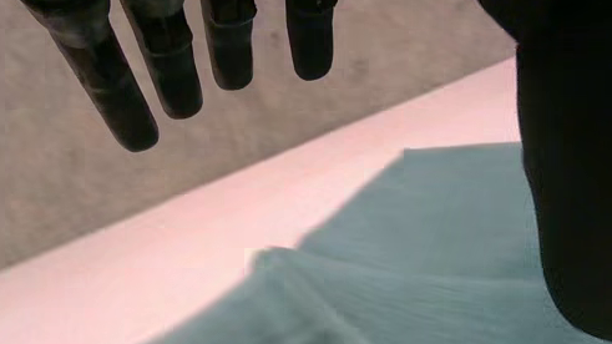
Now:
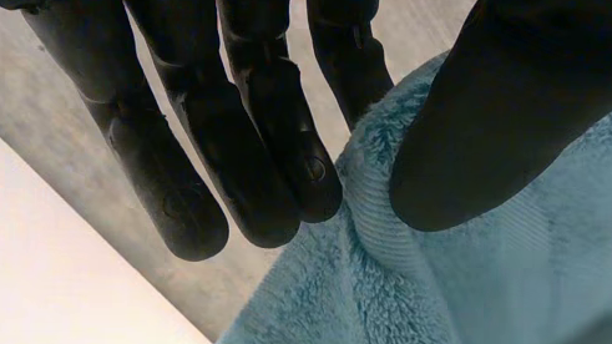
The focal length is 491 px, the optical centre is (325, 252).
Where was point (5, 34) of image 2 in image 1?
out of view
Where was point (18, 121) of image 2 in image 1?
out of view
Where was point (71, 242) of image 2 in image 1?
out of view
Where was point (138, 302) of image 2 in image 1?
out of view
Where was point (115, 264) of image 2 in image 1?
out of view
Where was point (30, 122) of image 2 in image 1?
out of view
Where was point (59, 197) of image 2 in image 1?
out of view
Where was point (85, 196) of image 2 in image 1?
out of view
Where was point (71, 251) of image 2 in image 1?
out of view
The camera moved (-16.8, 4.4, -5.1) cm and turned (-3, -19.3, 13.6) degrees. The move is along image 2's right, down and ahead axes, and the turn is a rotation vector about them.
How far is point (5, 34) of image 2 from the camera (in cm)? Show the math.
Match in image 1: out of view, so can't triangulate
Estimated depth ~ 61.2 cm
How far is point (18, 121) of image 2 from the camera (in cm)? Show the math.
Match in image 1: out of view, so can't triangulate
Estimated depth ~ 64.5 cm
